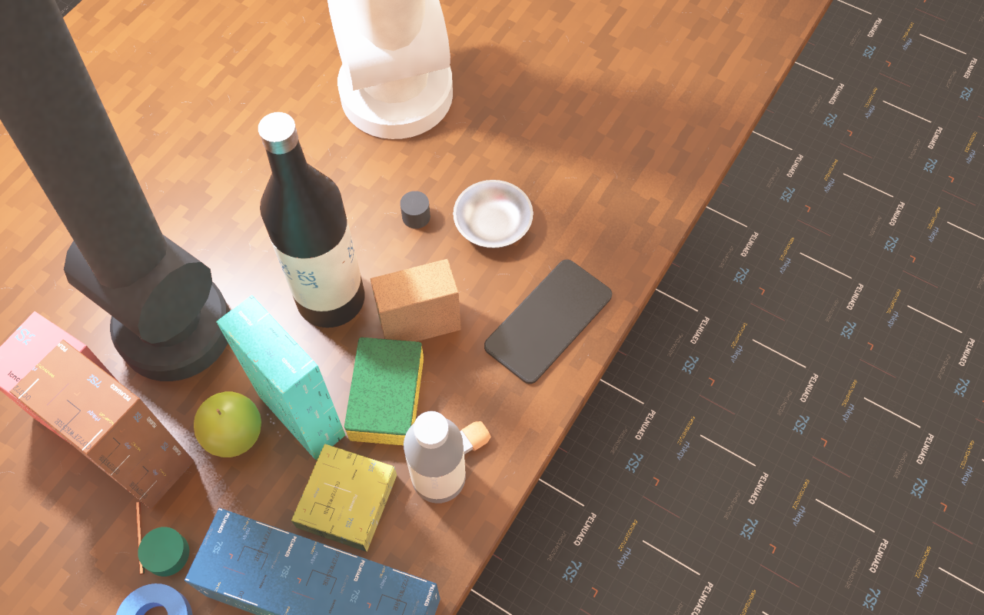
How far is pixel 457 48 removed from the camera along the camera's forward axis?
48.10 inches

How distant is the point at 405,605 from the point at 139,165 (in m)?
0.62

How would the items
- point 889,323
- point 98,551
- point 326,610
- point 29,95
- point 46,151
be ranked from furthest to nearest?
1. point 889,323
2. point 98,551
3. point 326,610
4. point 46,151
5. point 29,95

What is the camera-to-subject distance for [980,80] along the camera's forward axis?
1997 mm

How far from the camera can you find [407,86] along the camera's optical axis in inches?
43.99

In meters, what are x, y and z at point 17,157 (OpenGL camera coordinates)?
(-0.565, 0.179, -1.143)

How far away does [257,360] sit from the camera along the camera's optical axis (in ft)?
2.72

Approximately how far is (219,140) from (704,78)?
601 millimetres

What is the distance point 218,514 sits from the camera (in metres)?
0.87

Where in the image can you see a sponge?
(383, 390)

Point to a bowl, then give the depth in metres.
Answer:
[493, 214], 1.104 metres

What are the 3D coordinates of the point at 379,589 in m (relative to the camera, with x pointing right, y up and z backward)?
(-0.099, -0.247, -0.842)

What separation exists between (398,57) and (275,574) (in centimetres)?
55.9

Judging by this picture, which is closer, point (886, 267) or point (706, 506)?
point (706, 506)

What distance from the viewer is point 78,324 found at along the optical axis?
1.04m

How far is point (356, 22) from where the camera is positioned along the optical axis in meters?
1.02

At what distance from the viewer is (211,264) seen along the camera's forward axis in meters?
1.08

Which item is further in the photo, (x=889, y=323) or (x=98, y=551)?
(x=889, y=323)

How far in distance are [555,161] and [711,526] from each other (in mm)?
740
